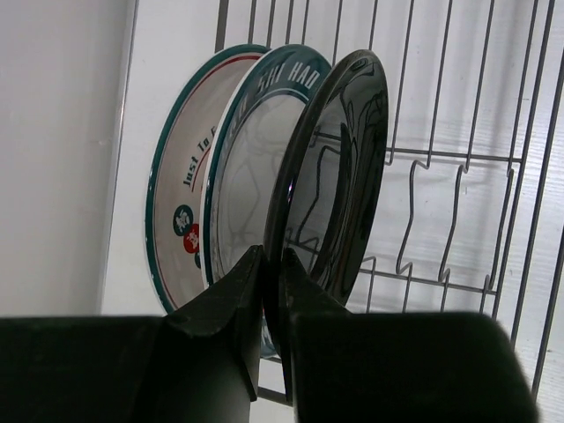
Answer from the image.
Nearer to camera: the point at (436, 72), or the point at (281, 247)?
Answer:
the point at (281, 247)
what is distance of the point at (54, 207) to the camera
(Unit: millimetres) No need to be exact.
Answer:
about 386 mm
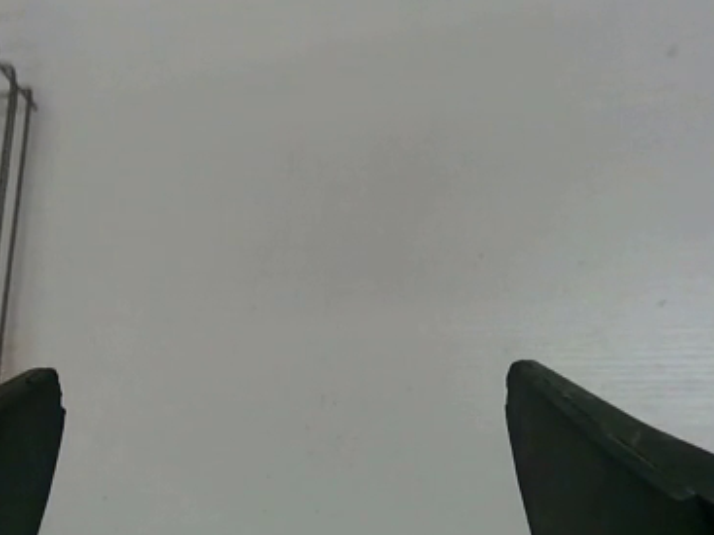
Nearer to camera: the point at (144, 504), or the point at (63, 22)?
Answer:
the point at (144, 504)
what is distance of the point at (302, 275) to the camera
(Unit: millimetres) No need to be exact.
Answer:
about 487 mm
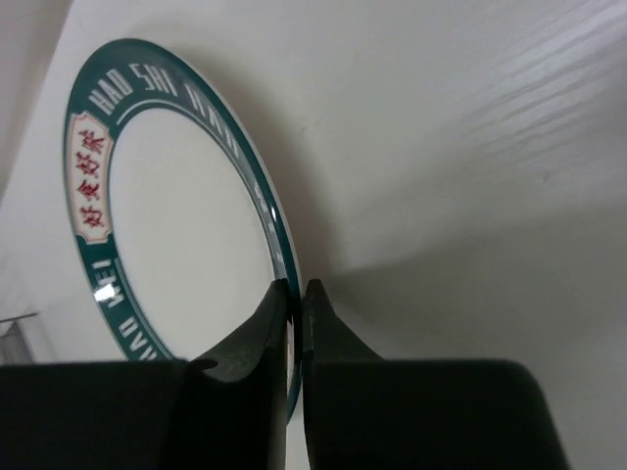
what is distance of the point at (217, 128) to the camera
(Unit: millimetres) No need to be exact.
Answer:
about 149 mm
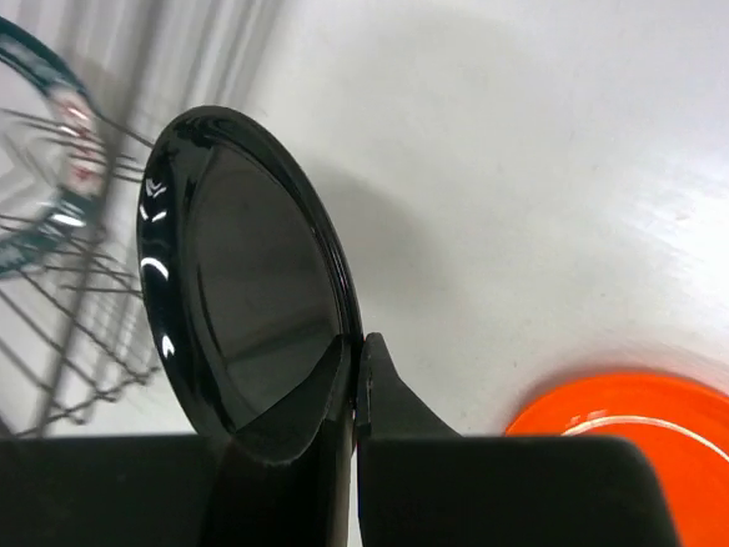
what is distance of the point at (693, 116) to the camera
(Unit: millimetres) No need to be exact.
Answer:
about 237 mm
